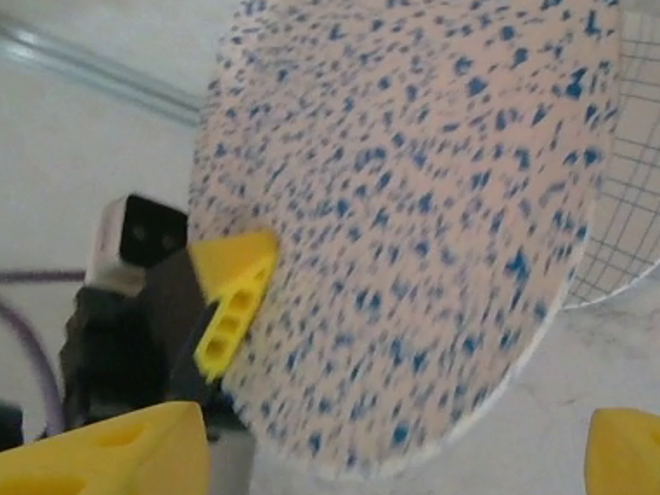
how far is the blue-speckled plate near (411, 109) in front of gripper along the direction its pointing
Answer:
0.161 m
